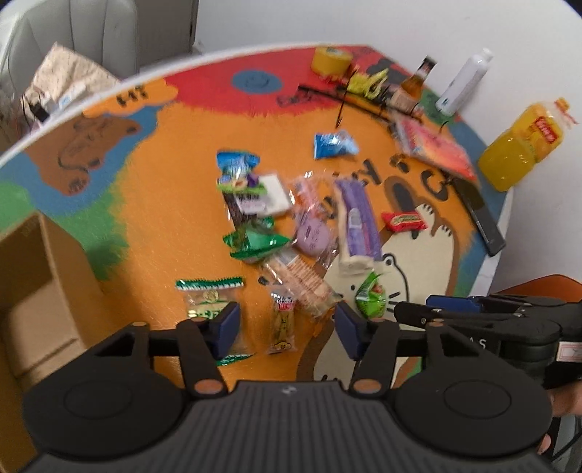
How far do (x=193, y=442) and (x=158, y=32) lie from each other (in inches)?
84.18

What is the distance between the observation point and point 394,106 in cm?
48.9

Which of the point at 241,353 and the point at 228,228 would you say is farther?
the point at 228,228

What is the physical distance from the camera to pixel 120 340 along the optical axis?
79mm

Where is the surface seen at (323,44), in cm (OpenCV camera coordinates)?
(9.8, -54.7, 59.1)

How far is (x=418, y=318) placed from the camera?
0.609 ft

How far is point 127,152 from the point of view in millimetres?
304

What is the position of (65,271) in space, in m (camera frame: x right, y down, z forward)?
(-0.165, 0.021, 0.151)

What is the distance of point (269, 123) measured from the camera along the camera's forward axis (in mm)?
384

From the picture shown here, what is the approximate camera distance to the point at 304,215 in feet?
0.965

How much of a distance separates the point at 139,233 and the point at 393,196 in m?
0.346

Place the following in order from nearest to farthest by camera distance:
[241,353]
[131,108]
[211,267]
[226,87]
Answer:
[241,353] → [211,267] → [131,108] → [226,87]

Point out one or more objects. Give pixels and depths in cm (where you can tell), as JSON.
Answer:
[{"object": "open cardboard box", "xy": [40, 291]}, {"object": "yellow tape roll", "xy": [331, 60], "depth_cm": 46.1}, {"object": "sauce bottle", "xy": [415, 86], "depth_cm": 44.1}, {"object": "green-edged packet", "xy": [209, 297], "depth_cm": 23.7}, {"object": "orange juice bottle", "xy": [524, 140]}, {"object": "white bottle", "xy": [466, 82], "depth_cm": 48.6}]

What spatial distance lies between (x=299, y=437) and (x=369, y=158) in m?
0.421

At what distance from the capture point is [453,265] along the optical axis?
1.178 feet

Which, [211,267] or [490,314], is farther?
[211,267]

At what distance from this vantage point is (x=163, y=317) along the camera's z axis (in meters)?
0.237

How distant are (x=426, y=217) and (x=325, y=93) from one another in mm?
282
